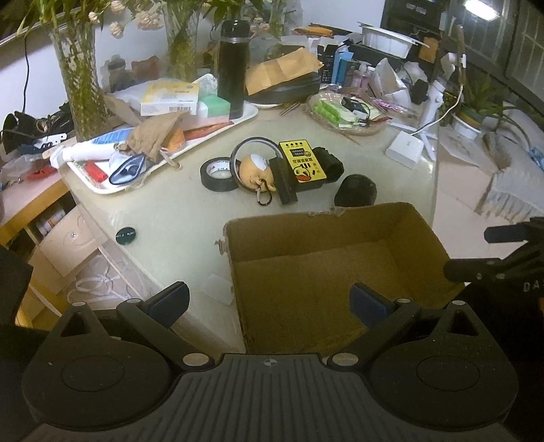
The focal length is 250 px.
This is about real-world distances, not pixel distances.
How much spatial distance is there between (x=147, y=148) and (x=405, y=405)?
415 mm

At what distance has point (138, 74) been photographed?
0.694 m

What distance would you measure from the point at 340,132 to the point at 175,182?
40.0cm

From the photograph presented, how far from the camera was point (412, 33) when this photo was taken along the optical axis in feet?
3.137

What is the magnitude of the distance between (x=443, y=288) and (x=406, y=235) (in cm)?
8.9

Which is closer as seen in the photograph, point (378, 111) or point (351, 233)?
point (351, 233)

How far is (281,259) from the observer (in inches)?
11.77

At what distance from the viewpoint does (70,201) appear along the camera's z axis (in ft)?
1.928

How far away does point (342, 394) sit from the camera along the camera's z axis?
1.82 inches

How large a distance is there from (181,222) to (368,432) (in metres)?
0.337

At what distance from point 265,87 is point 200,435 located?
627 millimetres

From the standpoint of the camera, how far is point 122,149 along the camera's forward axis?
1.117 feet

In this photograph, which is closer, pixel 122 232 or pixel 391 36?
pixel 122 232

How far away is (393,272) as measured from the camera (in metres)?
0.302

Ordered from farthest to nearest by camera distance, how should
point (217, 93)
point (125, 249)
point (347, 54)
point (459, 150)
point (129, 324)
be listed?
point (459, 150) > point (347, 54) > point (217, 93) > point (125, 249) > point (129, 324)

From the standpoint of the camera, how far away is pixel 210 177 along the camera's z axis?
375mm

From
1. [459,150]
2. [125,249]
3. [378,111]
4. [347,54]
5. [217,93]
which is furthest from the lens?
[459,150]

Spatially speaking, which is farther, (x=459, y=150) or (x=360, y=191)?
(x=459, y=150)

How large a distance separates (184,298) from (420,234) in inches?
10.78

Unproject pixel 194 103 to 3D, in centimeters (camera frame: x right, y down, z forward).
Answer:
(-13.7, -22.6, 41.0)

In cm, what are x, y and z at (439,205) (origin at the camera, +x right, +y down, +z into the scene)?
(93.3, -11.4, 115.5)

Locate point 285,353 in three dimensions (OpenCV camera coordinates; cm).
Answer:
(1.6, 12.6, 22.9)

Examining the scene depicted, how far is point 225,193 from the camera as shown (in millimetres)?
383
